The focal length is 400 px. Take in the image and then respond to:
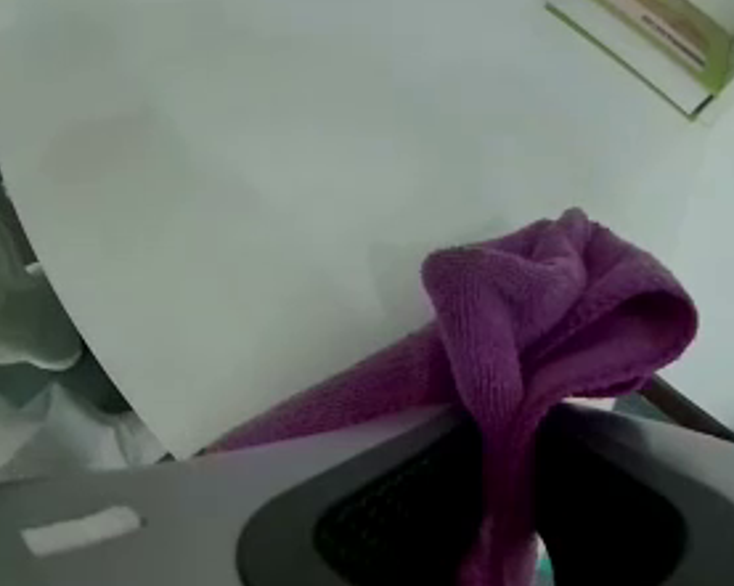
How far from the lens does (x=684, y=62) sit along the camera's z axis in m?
0.20

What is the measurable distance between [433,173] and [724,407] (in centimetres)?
99.4

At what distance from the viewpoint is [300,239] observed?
0.15 m

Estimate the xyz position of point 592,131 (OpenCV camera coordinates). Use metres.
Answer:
(0.128, -0.094, 0.196)

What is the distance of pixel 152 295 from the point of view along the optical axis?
0.14 meters

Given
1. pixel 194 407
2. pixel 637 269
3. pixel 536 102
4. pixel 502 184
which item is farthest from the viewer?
pixel 536 102

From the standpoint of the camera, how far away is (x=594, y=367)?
89mm

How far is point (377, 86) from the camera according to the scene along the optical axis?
0.620 ft

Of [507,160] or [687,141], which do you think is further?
[687,141]

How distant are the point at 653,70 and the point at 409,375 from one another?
0.29m

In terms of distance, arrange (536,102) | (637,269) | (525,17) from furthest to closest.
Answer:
(525,17) → (536,102) → (637,269)

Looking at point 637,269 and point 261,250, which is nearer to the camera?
point 637,269

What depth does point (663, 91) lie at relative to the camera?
0.721ft

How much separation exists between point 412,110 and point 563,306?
13.6 centimetres

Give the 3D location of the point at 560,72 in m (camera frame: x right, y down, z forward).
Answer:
(0.119, -0.144, 0.214)

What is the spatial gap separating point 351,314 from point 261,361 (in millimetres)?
33

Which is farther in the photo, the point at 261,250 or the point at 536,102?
the point at 536,102

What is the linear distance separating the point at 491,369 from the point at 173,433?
3.87 inches

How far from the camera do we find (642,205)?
178 millimetres

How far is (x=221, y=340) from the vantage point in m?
0.14

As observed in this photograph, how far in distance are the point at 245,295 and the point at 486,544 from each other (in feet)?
0.35

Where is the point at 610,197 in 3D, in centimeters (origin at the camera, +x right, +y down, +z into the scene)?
(12.4, -4.7, 17.7)

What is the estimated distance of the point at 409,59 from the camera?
0.656ft
